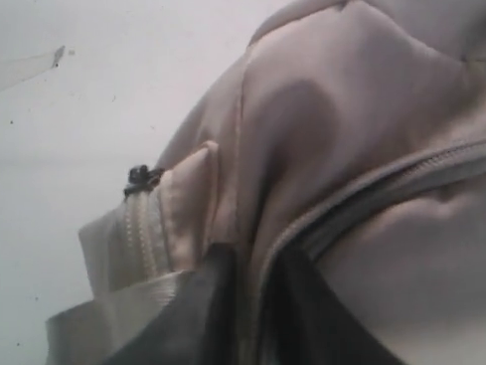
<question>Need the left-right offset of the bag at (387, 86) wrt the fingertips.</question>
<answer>Right: 3.7 cm.</answer>
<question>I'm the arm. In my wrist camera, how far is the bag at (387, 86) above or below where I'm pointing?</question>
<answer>Up: 4.2 cm.</answer>
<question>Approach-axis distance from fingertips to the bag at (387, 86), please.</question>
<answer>3.2 cm.</answer>
